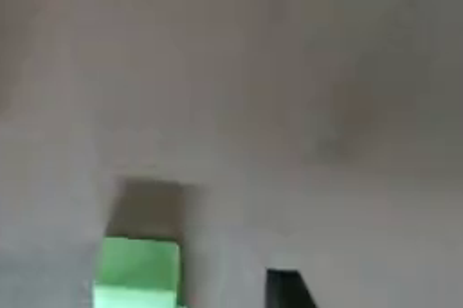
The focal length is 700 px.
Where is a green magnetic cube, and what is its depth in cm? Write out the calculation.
Position in the image: (137, 272)
Opposite edges: (93, 293), (176, 300)
Apparent size = √((176 - 93)² + (300 - 293)²) = 83 px
True size ≈ 1.9 cm
Depth = focal length × true size / apparent size = 700 × 1.9 / 83 = 16.0 cm
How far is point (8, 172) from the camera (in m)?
0.173
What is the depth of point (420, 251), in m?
0.166
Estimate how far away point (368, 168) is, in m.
0.161
